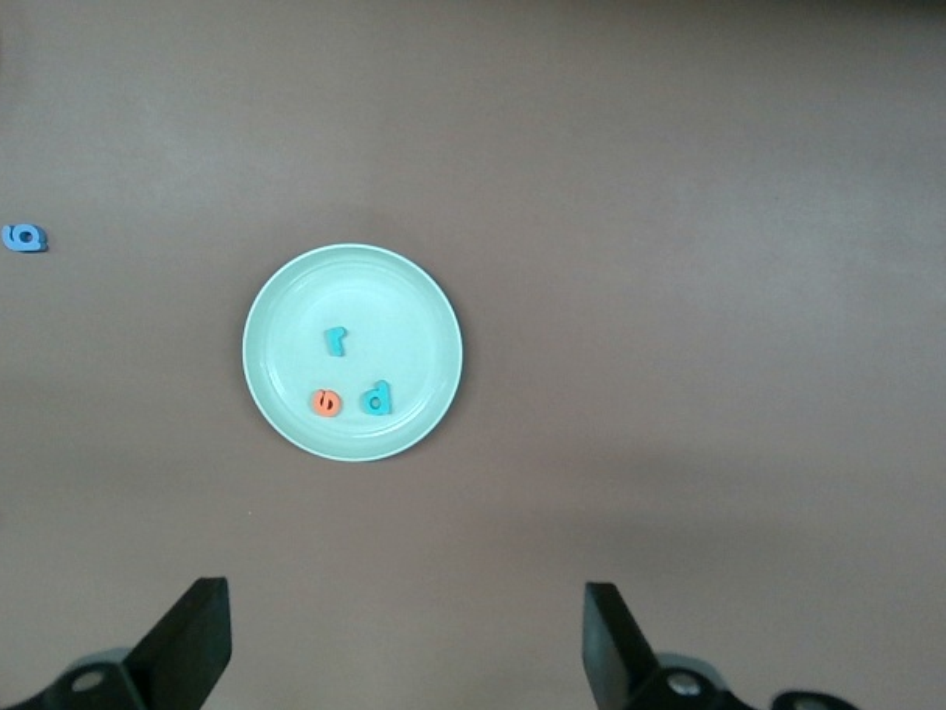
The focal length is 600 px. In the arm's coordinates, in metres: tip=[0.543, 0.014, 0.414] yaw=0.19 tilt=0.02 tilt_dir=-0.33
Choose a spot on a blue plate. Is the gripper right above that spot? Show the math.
Blue plate: pixel (349, 323)
Where the gripper would land: (428, 385)
Error right in the image ~ -0.072 m
Error up in the image ~ 0.059 m
Image right, in the arm's axes = (cos(yaw), sin(yaw)) = (cos(0.19), sin(0.19)) = (0.982, 0.189)
Image up, in the arm's axes = (-sin(yaw), cos(yaw)) = (-0.189, 0.982)
Move = error right * image right + error up * image up = -0.072 * (0.982, 0.189) + 0.059 * (-0.189, 0.982) = (-0.082, 0.044) m
Target = tip + move = (0.543, 0.014) + (-0.082, 0.044) = (0.461, 0.058) m
Length of the move = sqrt((-0.082)**2 + 0.044**2) = 0.093 m
Lined up (within 0.02 m)? 0.093 >= 0.02, so no
